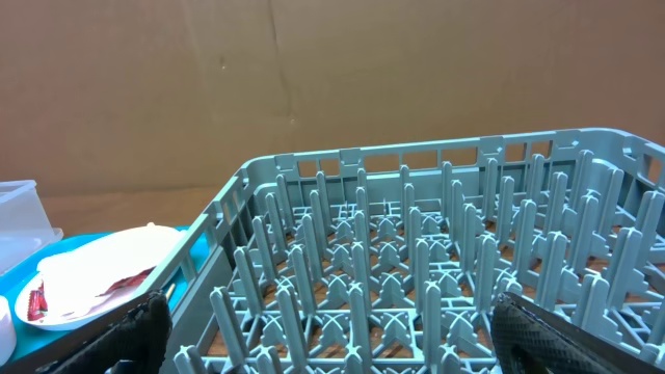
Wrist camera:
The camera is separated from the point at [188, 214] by 58.5 centimetres.
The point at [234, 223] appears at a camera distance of 40.9 centimetres.
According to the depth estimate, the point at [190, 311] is 29.7 centimetres from the camera.
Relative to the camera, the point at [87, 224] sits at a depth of 59.8 centimetres.
